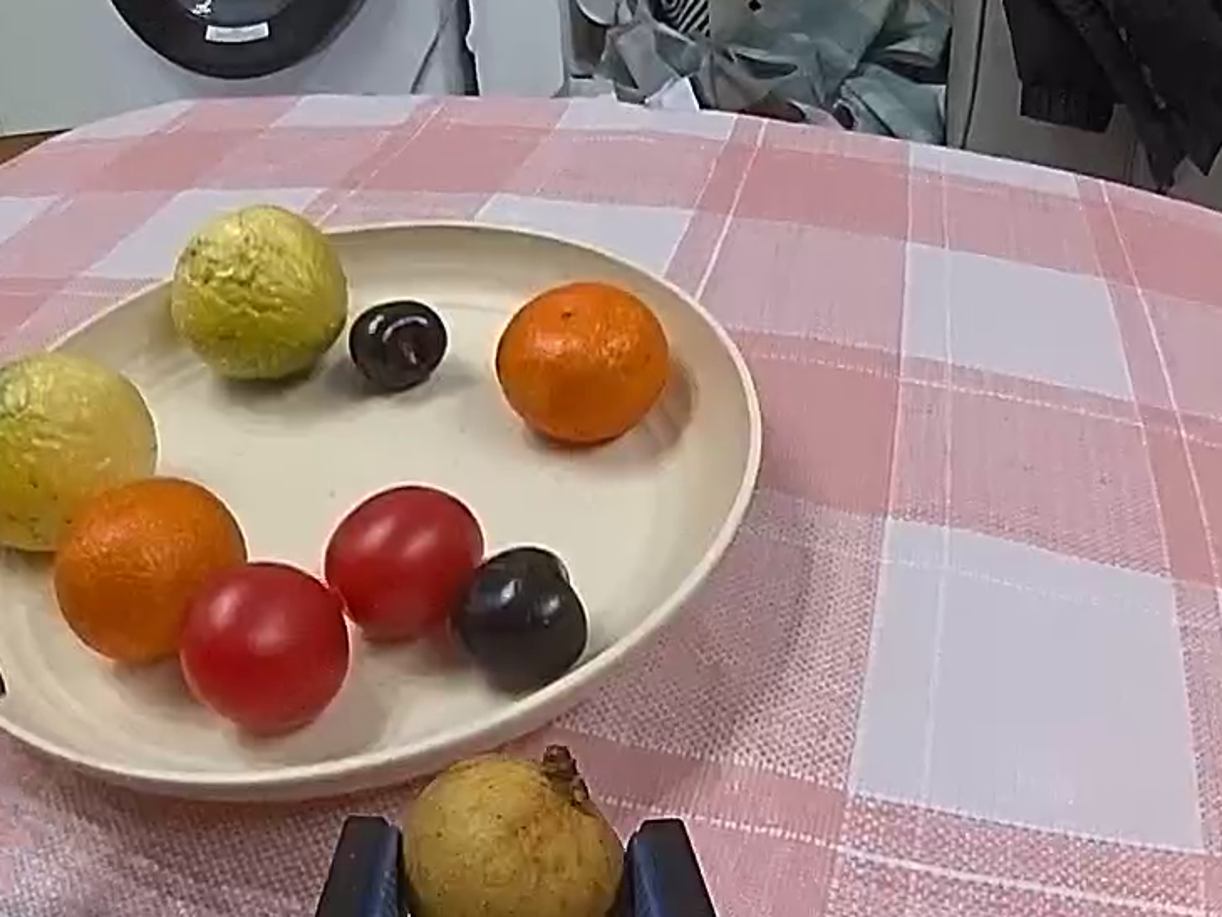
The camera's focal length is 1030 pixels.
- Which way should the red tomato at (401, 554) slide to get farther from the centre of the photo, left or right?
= left
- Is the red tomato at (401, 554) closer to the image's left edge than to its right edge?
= yes
